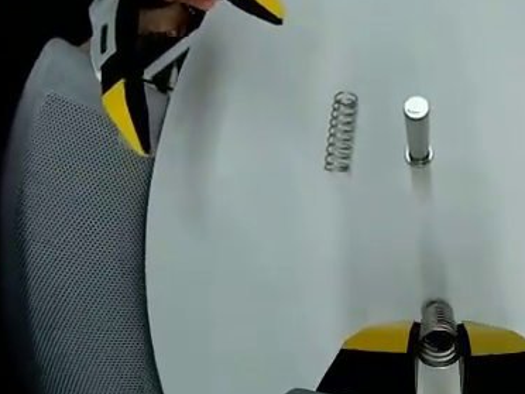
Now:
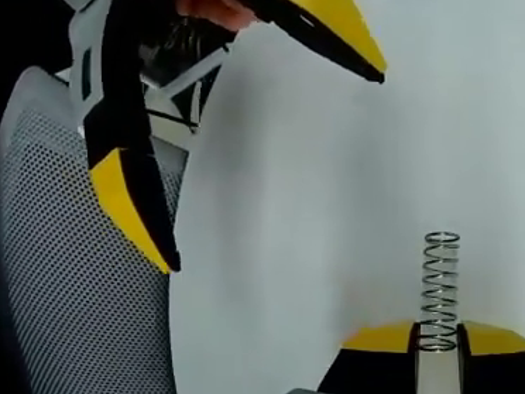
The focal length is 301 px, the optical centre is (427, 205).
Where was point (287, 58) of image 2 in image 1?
[244, 25]
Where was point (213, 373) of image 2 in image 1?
[177, 253]
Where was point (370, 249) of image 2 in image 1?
[292, 133]
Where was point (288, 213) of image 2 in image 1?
[240, 121]
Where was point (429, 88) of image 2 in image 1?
[342, 29]
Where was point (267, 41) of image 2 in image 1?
[227, 14]
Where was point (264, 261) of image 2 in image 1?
[221, 156]
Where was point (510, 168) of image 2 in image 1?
[395, 71]
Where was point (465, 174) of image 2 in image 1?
[361, 78]
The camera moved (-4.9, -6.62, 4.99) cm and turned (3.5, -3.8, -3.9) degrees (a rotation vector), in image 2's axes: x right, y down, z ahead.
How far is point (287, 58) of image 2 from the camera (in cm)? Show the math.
In image 1: (244, 25)
Lens distortion: too large to triangulate
Depth ≈ 19.7 cm
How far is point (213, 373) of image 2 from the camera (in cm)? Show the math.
In image 1: (177, 253)
Lens distortion: too large to triangulate
Depth ≈ 12.2 cm
